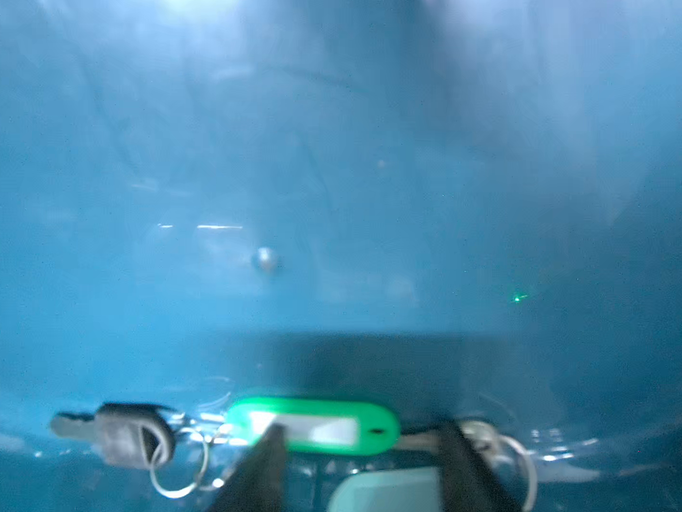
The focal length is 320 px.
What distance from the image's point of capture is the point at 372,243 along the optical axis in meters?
0.060

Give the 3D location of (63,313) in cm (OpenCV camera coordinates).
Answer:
(-6.8, 1.3, 8.4)

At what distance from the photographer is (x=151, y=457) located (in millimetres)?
108

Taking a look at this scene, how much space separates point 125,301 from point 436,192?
7.0 cm

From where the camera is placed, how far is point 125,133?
51 mm

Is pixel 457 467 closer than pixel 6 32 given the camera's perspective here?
No

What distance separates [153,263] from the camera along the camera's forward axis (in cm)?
6.7

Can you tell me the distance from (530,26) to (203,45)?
45mm

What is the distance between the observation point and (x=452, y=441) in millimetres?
81

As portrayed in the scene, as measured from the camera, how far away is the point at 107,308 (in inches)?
3.04

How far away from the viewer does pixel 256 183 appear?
55 mm

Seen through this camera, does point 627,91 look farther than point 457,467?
No

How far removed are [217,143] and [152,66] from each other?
1.2 centimetres

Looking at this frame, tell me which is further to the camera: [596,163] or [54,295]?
[54,295]

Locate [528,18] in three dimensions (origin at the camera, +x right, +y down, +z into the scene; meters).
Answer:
(0.025, -0.029, 0.042)

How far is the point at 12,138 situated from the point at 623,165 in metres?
0.099

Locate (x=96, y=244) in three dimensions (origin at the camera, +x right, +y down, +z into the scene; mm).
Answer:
(-47, -2, 66)

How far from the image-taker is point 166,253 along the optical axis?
0.065 m

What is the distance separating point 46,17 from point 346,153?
4.4cm

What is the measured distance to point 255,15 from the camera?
4.5cm
